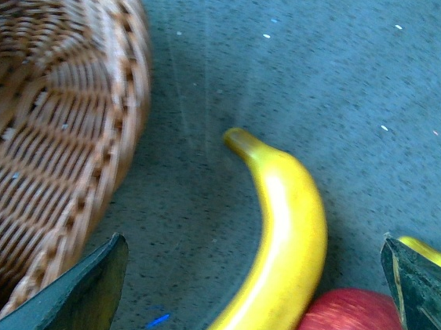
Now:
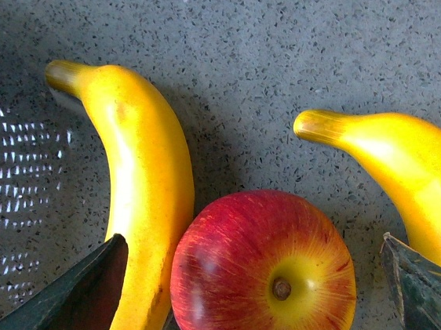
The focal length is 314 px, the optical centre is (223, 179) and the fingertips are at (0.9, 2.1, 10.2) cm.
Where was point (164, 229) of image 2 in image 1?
[302, 296]
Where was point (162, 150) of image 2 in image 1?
[317, 237]
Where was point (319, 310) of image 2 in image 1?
out of view
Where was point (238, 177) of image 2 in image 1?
[339, 265]
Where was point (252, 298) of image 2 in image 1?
out of view
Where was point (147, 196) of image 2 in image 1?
[299, 268]
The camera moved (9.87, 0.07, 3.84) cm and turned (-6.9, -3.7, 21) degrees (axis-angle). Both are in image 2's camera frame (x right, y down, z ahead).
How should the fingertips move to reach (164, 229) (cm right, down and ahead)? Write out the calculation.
In image 1: (302, 296)
Lens distortion: small
Corrected for the turn = (302, 296) rotated by (6.9, 3.7, -21) degrees = (351, 219)
Disparity in x = 351 − 164 = 187 px
Pixels from centre = 351 − 223 = 128 px
Depth = (focal length × move right − pixels from centre × move ahead) ÷ disparity = (314 × 9.87 − 128 × 3.84) ÷ 187 = (3099.18 − 491.52) ÷ 187 = 2607.66 ÷ 187 = 13.9 cm
Right of the camera = (x − centre x) × depth ÷ focal length = (164 − 223) × 13.9 ÷ 314 = -2.6 cm
Down from the camera = (y − centre y) × depth ÷ focal length = (229 − 179) × 13.9 ÷ 314 = 2.2 cm
Offset = (right, down, depth) − fingertips = (-2.6, 2.2, 13.9) − (0.9, 2.1, 10.2) = (-3.5, 0.1, 3.7) cm
Between the fingers? no
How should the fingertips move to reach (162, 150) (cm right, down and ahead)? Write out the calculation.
In image 1: (317, 237)
Lens distortion: small
Corrected for the turn = (317, 237) rotated by (6.9, 3.7, -21) degrees = (346, 159)
Disparity in x = 346 − 162 = 184 px
Pixels from centre = 346 − 223 = 123 px
Depth = (focal length × move right − pixels from centre × move ahead) ÷ disparity = (314 × 9.87 − 123 × 3.84) ÷ 184 = (3099.18 − 472.32) ÷ 184 = 2626.86 ÷ 184 = 14.3 cm
Right of the camera = (x − centre x) × depth ÷ focal length = (162 − 223) × 14.3 ÷ 314 = -2.8 cm
Down from the camera = (y − centre y) × depth ÷ focal length = (150 − 179) × 14.3 ÷ 314 = -1.3 cm
Offset = (right, down, depth) − fingertips = (-2.8, -1.3, 14.3) − (0.9, 2.1, 10.2) = (-3.7, -3.4, 4.1) cm
Between the fingers? no
